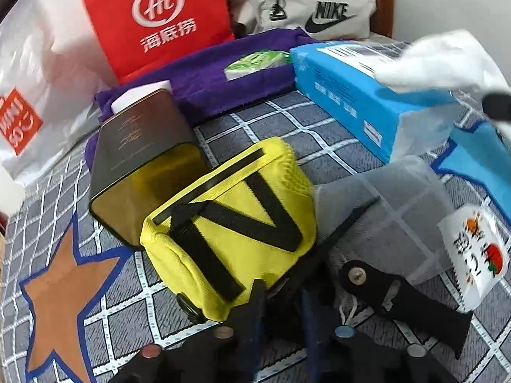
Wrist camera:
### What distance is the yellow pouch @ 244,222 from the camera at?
122 mm.

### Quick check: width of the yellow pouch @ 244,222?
70 mm.

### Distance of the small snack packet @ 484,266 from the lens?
105 mm.

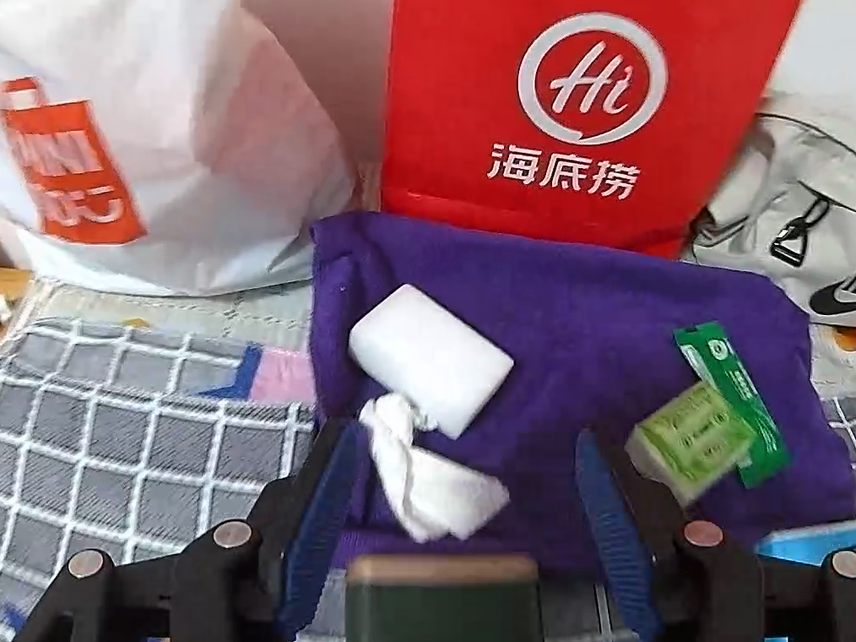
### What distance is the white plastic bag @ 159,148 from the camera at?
190 mm.

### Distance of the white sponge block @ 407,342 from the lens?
279 mm.

